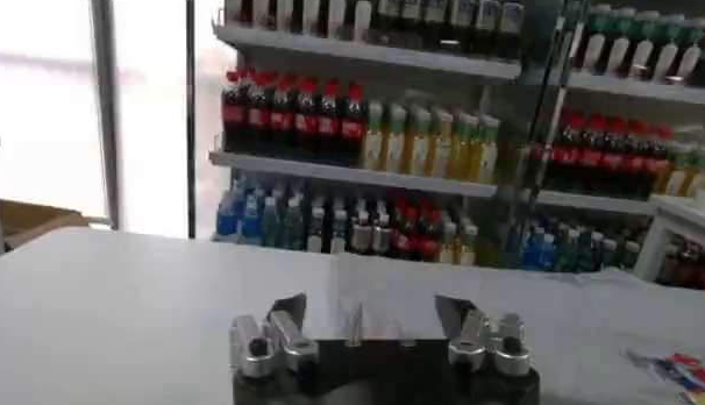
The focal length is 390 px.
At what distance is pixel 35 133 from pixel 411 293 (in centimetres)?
216.4

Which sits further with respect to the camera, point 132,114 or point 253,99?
point 132,114

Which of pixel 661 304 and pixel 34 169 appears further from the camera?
pixel 34 169

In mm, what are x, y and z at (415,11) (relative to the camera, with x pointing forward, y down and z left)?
(1112, -549, -182)

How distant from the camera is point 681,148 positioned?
122.2cm

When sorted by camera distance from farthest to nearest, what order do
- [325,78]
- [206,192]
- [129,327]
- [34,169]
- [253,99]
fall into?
[34,169] → [206,192] → [325,78] → [253,99] → [129,327]

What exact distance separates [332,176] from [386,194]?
315 millimetres

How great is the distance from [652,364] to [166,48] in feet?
6.306

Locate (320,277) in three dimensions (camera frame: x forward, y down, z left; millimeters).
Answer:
(397, 78, 33)

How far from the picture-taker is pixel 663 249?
1.071 m

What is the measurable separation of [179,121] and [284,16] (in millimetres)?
927

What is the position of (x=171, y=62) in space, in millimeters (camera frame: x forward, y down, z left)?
(1710, -624, 806)

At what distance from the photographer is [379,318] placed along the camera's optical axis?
0.340 m

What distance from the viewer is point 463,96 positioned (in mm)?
1491

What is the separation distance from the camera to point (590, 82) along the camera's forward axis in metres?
1.138

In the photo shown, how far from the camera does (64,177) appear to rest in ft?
6.146

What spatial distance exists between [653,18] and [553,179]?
532mm

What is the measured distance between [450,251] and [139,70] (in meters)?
1.555

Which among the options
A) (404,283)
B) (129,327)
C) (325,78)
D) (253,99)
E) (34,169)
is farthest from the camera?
(34,169)

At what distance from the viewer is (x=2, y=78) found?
1746 millimetres

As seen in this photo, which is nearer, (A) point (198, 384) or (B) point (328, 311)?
(A) point (198, 384)

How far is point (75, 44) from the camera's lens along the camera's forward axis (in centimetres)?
170.0

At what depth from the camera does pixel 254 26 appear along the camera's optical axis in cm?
111.1
